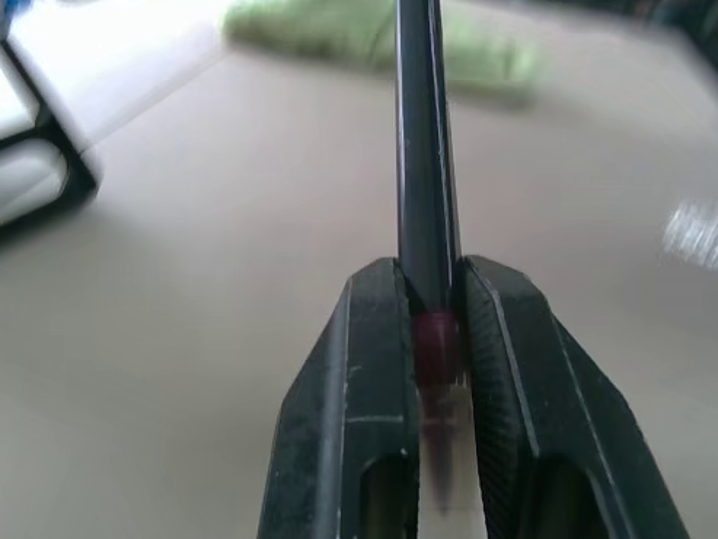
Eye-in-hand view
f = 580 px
[request] Camera distance of the pen located at x=421, y=142? A rough figure will do. Reply in plain English.
[reply] I'd say 10 cm.
[request] Find which of the surface at x=497, y=273 and the surface at x=522, y=366 lies farther from the camera. Reply in plain English.
[reply] The surface at x=497, y=273 lies farther out.
[request] For this image, is the surface at x=136, y=133 less than 19 cm away from the camera?
[reply] No
[request] Which has the larger depth value, the surface at x=443, y=133 or the surface at x=498, y=334? Reply in plain English.
[reply] The surface at x=443, y=133 is further away.
